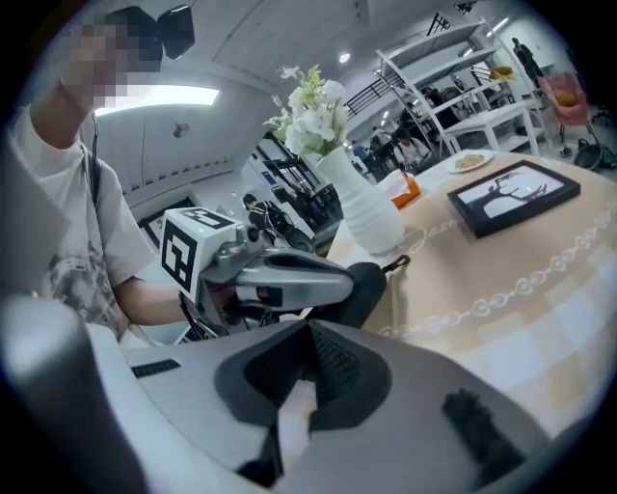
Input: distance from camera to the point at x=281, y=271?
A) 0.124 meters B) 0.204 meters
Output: A
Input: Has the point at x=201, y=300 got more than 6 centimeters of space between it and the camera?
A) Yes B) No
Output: A
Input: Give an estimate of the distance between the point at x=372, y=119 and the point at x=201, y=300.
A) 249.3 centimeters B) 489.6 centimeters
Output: B
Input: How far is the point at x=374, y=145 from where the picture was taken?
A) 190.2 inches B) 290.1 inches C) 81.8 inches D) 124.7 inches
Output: D
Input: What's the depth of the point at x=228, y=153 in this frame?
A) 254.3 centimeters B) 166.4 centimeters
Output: A
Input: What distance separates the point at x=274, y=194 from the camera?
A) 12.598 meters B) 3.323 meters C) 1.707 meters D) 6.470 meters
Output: B
